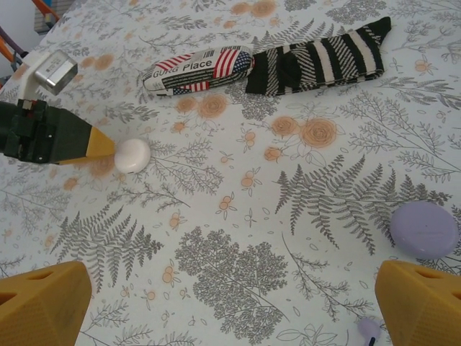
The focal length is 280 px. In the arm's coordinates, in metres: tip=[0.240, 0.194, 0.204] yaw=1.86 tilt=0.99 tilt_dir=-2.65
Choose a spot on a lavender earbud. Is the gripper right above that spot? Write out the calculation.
Lavender earbud: at (369, 329)
Where the gripper would land: (295, 306)
Error right in the picture ~ 0.057 m
Error up in the picture ~ -0.019 m
Picture right, in the arm's axes = (cos(yaw), sin(yaw)) = (cos(1.86), sin(1.86)) = (-0.285, 0.958)
Picture up, in the arm's axes = (-sin(yaw), cos(yaw)) = (-0.958, -0.285)
Move = error right * picture right + error up * picture up = 0.057 * (-0.285, 0.958) + (-0.019) * (-0.958, -0.285) = (0.002, 0.060) m
Target = tip + move = (0.240, 0.194) + (0.002, 0.060) = (0.242, 0.254) m
Distance to move = sqrt(0.002**2 + 0.060**2) = 0.060 m
Lined up (within 0.02 m)? 0.060 >= 0.02, so no
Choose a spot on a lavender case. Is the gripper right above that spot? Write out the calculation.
Lavender case: at (425, 229)
Where the gripper would land: (295, 306)
Error right in the picture ~ 0.114 m
Error up in the picture ~ 0.054 m
Picture right, in the arm's axes = (cos(yaw), sin(yaw)) = (cos(1.86), sin(1.86)) = (-0.285, 0.958)
Picture up, in the arm's axes = (-sin(yaw), cos(yaw)) = (-0.958, -0.285)
Move = error right * picture right + error up * picture up = 0.114 * (-0.285, 0.958) + 0.054 * (-0.958, -0.285) = (-0.084, 0.094) m
Target = tip + move = (0.240, 0.194) + (-0.084, 0.094) = (0.156, 0.288) m
Distance to move = sqrt((-0.084)**2 + 0.094**2) = 0.126 m
Lined up (within 0.02 m)? 0.126 >= 0.02, so no
